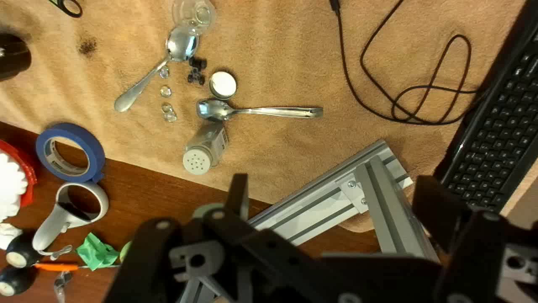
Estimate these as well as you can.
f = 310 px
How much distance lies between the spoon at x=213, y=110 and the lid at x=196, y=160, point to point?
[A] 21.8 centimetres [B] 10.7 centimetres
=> B
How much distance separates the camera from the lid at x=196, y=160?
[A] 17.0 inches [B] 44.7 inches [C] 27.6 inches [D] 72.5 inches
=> A
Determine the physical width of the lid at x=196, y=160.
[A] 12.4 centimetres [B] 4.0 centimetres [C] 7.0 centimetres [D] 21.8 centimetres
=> B
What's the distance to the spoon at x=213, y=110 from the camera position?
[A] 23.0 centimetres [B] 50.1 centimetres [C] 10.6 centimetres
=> B
